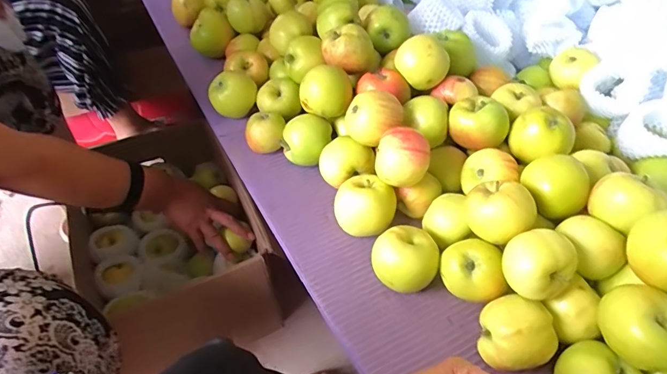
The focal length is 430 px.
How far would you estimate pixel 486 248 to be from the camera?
0.405 m

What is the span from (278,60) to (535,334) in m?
0.504

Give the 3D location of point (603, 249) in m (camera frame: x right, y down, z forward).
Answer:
(0.240, 0.055, 0.382)

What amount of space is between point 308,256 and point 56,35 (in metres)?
0.835

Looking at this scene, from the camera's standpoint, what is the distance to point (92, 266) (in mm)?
742

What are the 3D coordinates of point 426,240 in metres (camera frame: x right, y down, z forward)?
(0.094, 0.054, 0.434)

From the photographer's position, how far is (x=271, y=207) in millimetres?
526

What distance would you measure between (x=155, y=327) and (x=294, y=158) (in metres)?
0.333

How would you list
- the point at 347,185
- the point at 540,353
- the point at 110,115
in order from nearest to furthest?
the point at 540,353, the point at 347,185, the point at 110,115

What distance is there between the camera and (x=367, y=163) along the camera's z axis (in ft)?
1.669

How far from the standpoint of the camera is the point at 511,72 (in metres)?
0.694

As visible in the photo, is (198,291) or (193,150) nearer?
(198,291)

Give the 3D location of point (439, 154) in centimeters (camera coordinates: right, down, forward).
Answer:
(13.0, -4.0, 52.7)

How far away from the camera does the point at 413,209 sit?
1.604ft

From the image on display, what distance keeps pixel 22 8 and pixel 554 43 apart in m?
1.014

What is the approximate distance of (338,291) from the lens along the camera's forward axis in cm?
44.3

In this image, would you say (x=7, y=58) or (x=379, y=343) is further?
(x=7, y=58)

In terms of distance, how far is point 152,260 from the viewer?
784mm

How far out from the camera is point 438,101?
50.7cm

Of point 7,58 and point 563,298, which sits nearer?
point 563,298

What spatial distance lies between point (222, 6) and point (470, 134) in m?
0.484

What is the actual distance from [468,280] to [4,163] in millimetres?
510

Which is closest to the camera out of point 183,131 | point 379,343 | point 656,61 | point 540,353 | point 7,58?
point 540,353
